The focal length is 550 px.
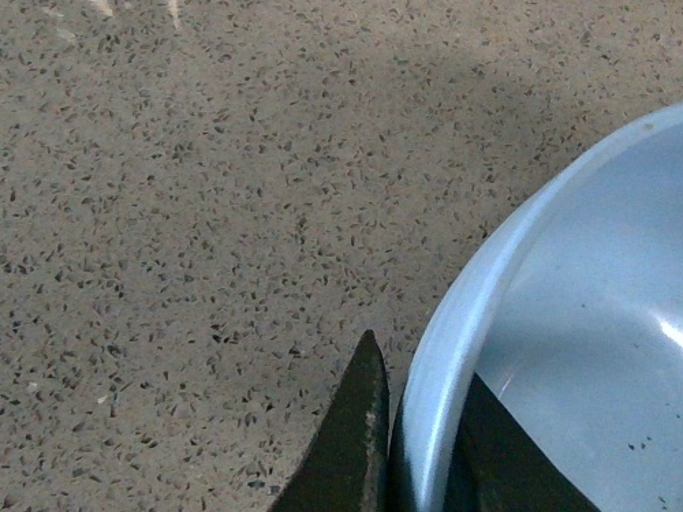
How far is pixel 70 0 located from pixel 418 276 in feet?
0.473

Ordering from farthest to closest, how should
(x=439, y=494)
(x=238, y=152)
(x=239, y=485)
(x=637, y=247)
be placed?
(x=238, y=152)
(x=239, y=485)
(x=637, y=247)
(x=439, y=494)

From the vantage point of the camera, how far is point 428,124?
0.179m

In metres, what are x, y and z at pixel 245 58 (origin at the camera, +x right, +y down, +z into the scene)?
(-0.032, -0.065, 0.177)

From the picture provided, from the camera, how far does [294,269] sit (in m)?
0.161

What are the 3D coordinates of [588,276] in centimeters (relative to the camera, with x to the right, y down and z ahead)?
(5.7, 0.5, 12.5)

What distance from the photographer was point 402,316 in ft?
0.532

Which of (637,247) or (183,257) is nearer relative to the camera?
(637,247)

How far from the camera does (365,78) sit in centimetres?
18.0

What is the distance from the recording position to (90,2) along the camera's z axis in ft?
0.577

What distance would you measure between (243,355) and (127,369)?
0.031 metres

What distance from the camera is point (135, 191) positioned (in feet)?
0.530

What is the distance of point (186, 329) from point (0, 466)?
0.183ft

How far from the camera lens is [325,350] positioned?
15.7 cm

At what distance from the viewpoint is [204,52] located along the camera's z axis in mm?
176

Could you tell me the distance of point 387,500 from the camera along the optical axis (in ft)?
0.205

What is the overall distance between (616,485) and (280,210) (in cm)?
11.3

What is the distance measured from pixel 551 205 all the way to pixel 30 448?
14.0cm

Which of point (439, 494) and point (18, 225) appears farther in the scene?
point (18, 225)

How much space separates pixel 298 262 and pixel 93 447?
0.073 m

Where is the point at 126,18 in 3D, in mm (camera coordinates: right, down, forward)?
(-71, -78, 176)

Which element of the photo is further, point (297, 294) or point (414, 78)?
point (414, 78)

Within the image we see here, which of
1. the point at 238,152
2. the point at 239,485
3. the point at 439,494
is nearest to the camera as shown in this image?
the point at 439,494
